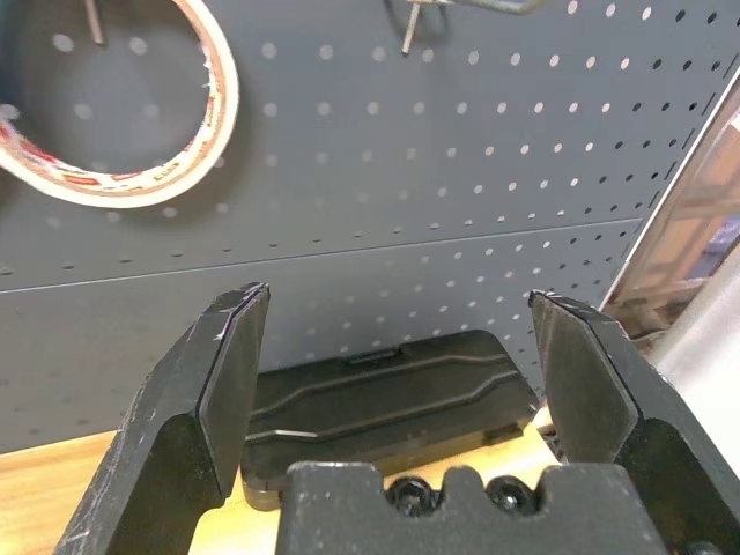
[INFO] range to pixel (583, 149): 28.5cm
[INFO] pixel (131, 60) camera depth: 17.8cm
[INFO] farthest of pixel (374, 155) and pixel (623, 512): pixel (374, 155)
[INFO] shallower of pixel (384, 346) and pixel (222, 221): pixel (222, 221)
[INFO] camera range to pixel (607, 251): 35.1cm
